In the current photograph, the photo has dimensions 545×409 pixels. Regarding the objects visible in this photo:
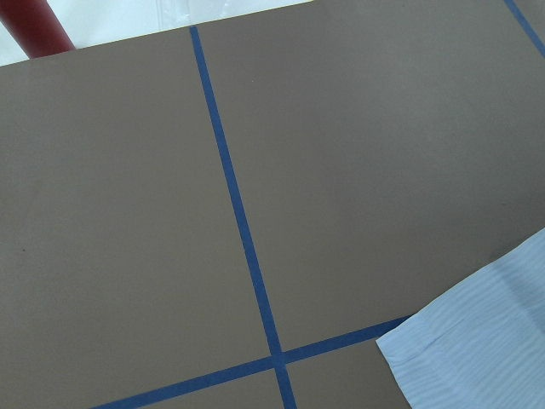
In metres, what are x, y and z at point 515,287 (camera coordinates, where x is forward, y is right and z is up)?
(0.363, 0.223, -0.074)

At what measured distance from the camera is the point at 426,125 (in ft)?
1.422

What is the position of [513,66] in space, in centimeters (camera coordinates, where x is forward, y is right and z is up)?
(46.3, 28.2, 16.4)

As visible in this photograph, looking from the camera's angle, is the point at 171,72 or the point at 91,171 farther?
the point at 171,72

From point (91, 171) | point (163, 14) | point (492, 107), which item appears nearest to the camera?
point (91, 171)

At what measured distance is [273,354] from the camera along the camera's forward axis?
0.345 metres

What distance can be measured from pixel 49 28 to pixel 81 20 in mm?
80

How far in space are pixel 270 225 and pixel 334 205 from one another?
6.7cm

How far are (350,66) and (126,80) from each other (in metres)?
0.261

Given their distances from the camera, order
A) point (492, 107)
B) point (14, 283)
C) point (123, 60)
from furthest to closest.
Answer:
point (123, 60) > point (492, 107) > point (14, 283)

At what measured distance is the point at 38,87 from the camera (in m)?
0.456

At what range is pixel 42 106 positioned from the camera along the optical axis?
44.5 centimetres

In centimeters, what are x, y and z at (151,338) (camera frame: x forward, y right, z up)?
(35.0, -10.8, -11.7)

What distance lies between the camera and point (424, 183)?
0.406 m

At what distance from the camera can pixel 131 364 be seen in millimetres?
342

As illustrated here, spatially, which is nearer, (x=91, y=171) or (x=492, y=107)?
(x=91, y=171)

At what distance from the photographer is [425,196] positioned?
15.79 inches

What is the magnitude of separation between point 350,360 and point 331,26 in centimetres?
38.3

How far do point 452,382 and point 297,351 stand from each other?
133 mm

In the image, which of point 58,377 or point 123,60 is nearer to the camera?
point 58,377

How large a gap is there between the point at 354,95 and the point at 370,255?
0.187 metres

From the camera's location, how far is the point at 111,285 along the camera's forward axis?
368mm

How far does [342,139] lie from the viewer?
0.427 meters
